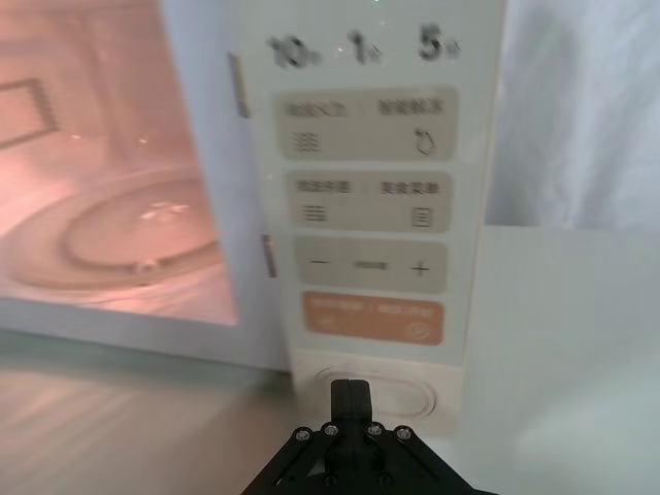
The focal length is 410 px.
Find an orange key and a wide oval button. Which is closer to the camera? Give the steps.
Orange key: at (371, 318), depth ≈ 16.8 cm
Wide oval button: at (400, 397), depth ≈ 19.0 cm
Compare the depths: 16.8 < 19.0
Closer to the camera: orange key
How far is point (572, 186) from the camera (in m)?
0.444
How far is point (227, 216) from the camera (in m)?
0.160
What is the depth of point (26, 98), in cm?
40.2
